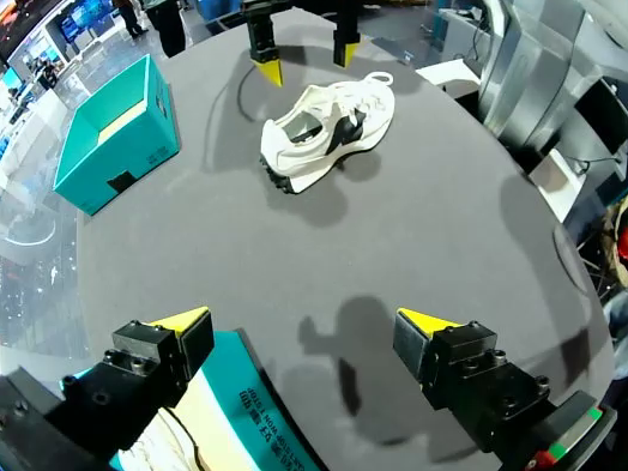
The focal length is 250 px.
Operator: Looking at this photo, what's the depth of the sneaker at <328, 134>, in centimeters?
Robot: Its depth is about 35.5 cm.
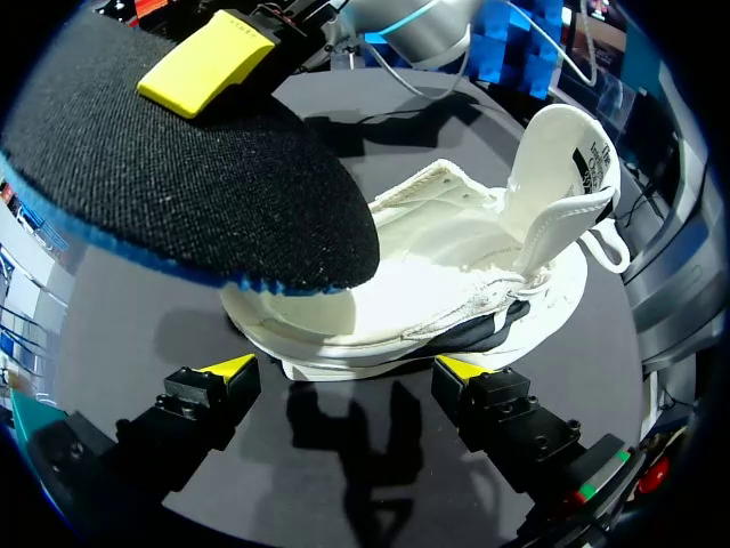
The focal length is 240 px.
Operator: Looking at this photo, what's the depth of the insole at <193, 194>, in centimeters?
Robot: Its depth is about 3.8 cm.
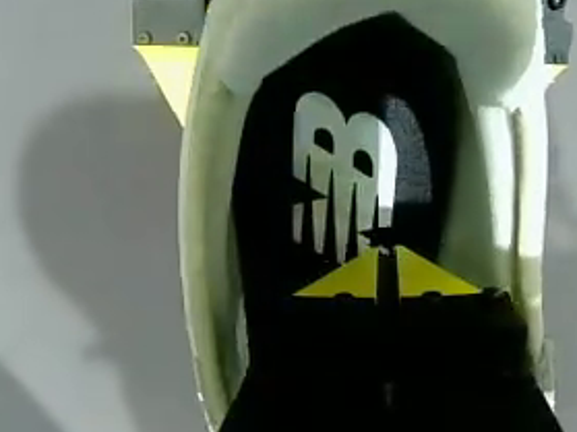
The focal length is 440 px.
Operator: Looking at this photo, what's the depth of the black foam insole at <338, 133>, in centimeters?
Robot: Its depth is about 11.7 cm.
